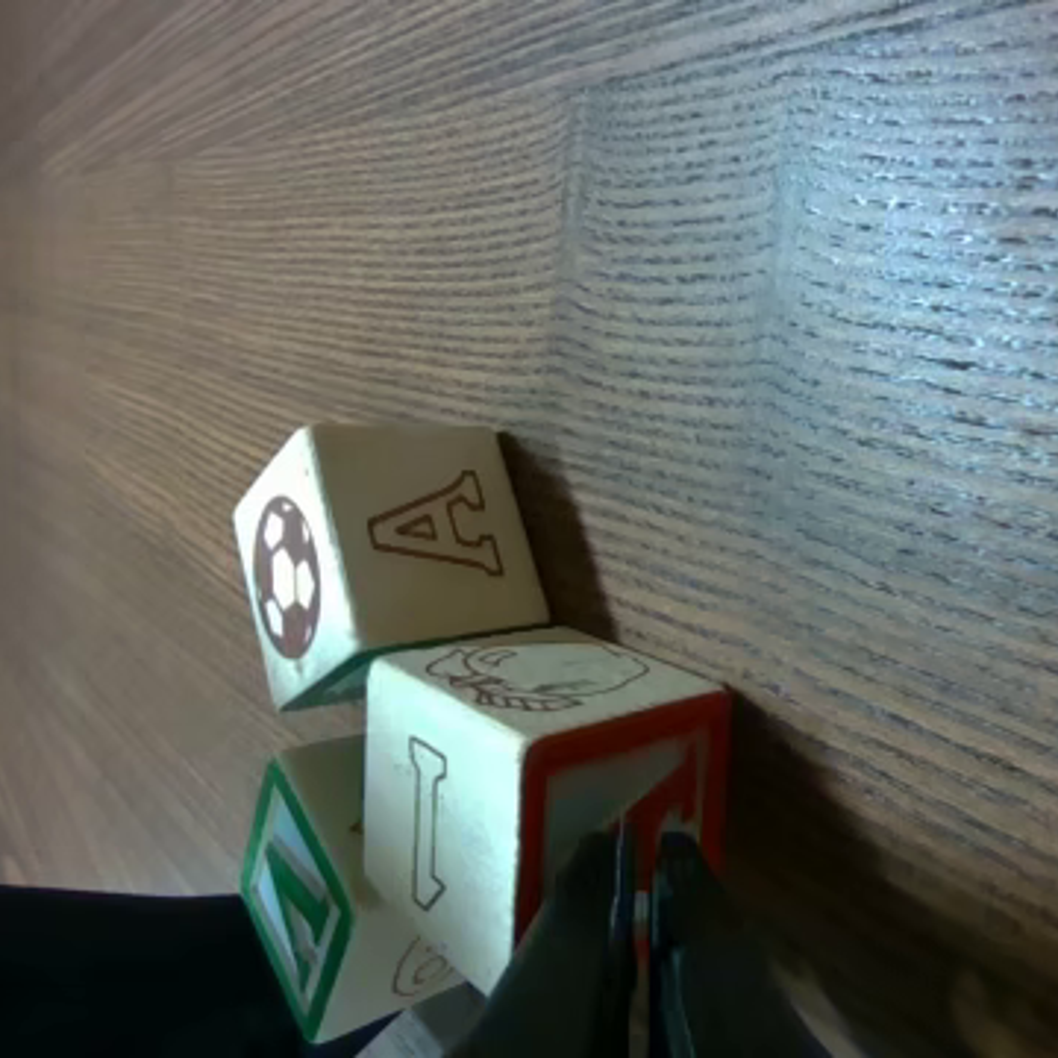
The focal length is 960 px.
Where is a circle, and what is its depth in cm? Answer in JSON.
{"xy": [286, 545], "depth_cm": 12.2}
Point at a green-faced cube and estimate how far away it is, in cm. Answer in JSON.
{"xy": [360, 968], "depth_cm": 11.9}
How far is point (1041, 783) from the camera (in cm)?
8.2
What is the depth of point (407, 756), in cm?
10.2
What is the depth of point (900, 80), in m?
0.089
